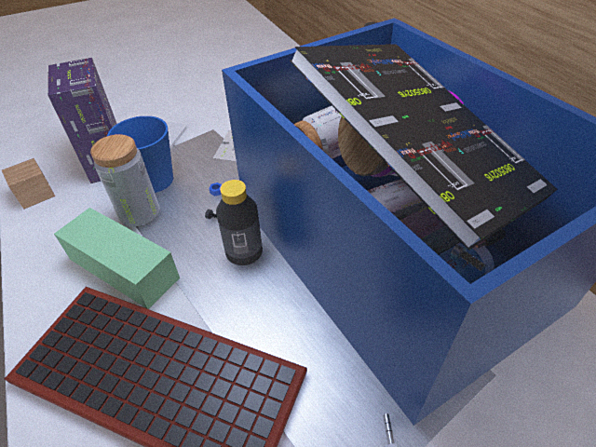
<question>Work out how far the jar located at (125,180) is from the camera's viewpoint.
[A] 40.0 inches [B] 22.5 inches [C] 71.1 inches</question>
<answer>[B]</answer>
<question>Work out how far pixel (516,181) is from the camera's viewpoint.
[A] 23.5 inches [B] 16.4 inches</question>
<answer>[B]</answer>
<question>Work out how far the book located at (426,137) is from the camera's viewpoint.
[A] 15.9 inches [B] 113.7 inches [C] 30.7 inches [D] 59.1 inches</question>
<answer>[A]</answer>
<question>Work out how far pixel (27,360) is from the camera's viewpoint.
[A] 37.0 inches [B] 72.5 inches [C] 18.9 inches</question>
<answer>[C]</answer>
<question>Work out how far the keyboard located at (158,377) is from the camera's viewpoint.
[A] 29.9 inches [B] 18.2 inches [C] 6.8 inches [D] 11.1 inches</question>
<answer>[B]</answer>
